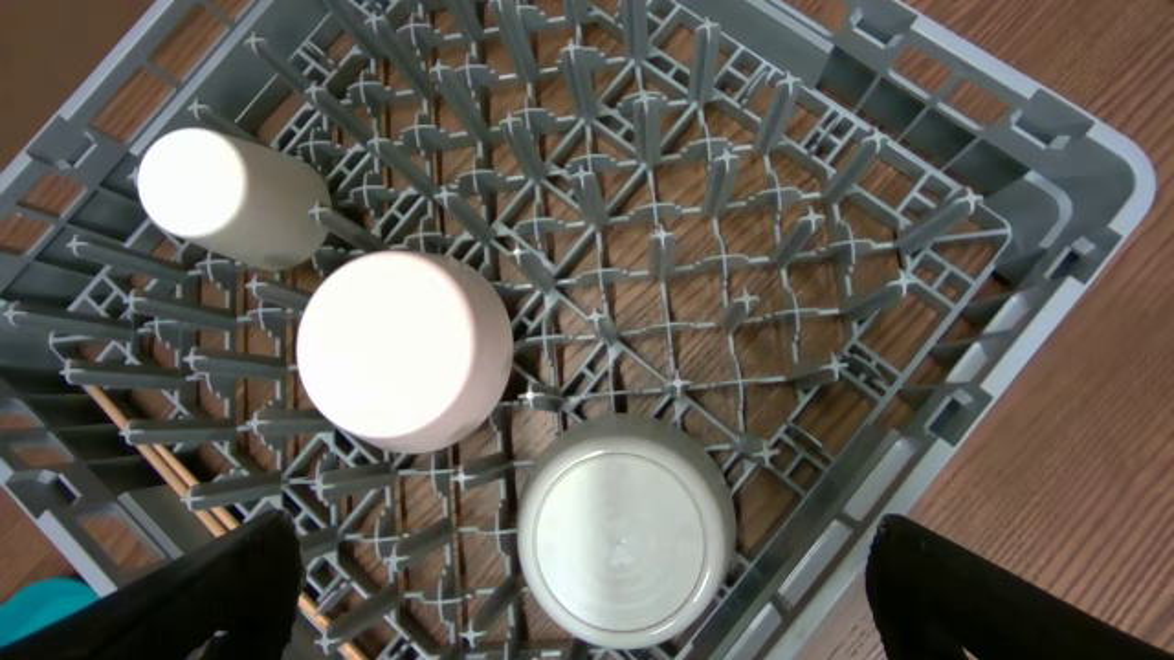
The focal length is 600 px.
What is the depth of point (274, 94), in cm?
43.3
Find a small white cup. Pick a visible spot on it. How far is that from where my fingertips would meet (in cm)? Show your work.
Where the fingertips would meet: pixel (580, 545), depth: about 9.5 cm
Small white cup: pixel (230, 193), depth: about 30.3 cm
Ahead = object depth - fingertip depth = 30.3 - 9.5 = 20.8 cm
Right of the fingertips: about -18.0 cm
Down from the fingertips: about -10.4 cm
Straight-line distance = sqrt(ahead^2 + right^2 + down^2) = sqrt(20.8^2 + (-18.0)^2 + (-10.4)^2) = 29.4 cm
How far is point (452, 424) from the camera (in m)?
0.314
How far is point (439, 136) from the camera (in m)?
0.401
